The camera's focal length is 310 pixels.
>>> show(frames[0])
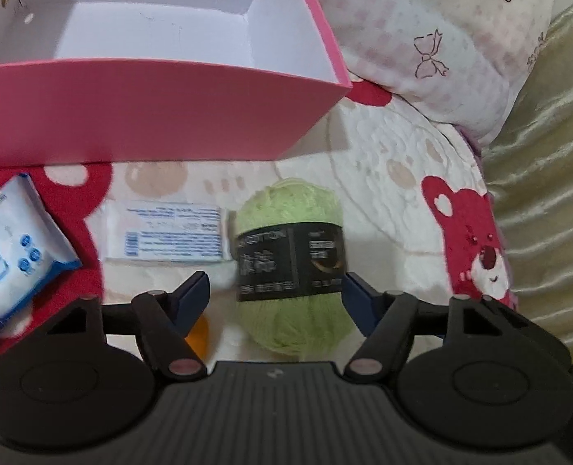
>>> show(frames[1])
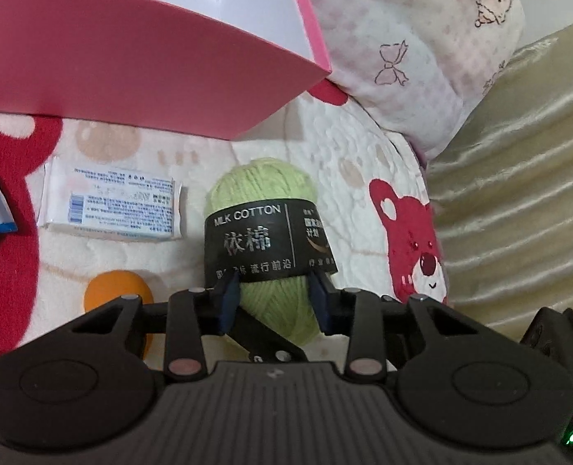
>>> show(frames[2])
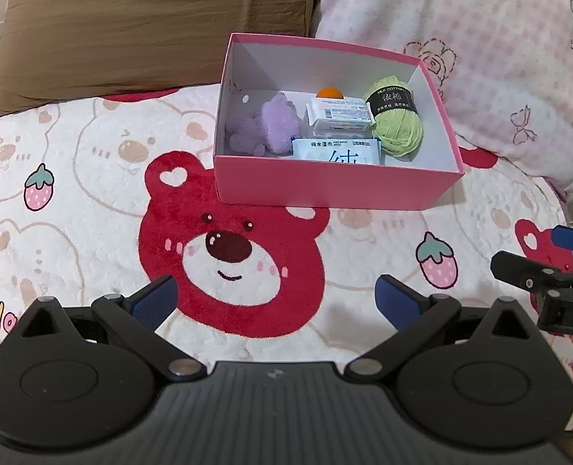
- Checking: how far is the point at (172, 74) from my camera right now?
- 39.9 centimetres, roughly.
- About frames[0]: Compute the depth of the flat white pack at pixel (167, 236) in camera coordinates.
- 18.9 centimetres from the camera.
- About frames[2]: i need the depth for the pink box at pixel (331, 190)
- About 34.5 centimetres from the camera.
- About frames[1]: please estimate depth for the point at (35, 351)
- The depth is 5.3 centimetres.
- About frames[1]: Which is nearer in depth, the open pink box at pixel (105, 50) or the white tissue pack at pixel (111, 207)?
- The open pink box, I think.
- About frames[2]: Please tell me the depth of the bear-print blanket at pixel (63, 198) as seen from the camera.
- 34.5 centimetres, roughly.
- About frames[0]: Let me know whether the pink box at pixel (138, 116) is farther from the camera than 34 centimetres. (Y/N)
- N
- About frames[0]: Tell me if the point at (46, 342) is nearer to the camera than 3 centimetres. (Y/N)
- N
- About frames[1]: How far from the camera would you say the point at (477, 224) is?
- Its depth is about 65.2 centimetres.
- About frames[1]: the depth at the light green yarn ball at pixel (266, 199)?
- Maybe 16.0 centimetres.
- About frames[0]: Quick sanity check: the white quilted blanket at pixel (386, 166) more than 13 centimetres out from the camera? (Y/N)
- Y
